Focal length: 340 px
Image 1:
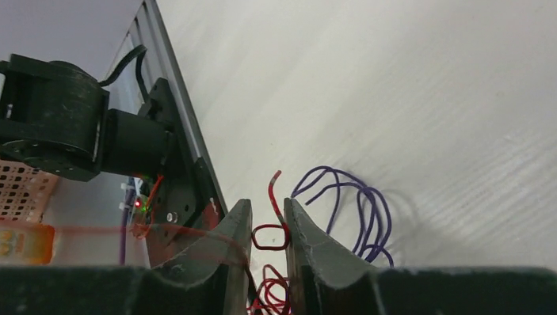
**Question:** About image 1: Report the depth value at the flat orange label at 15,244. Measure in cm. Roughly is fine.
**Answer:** About 55 cm

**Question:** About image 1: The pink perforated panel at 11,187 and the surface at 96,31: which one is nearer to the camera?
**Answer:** The surface at 96,31

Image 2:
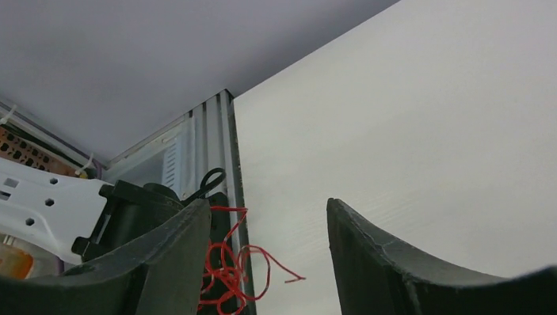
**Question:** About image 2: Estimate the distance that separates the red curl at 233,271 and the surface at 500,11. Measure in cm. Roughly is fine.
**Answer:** About 40 cm

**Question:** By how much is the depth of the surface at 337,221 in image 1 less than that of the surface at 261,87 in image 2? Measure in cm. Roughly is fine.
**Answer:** 32 cm

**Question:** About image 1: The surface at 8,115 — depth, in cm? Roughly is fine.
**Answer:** About 24 cm

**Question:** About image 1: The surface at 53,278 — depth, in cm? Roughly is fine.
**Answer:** About 3 cm

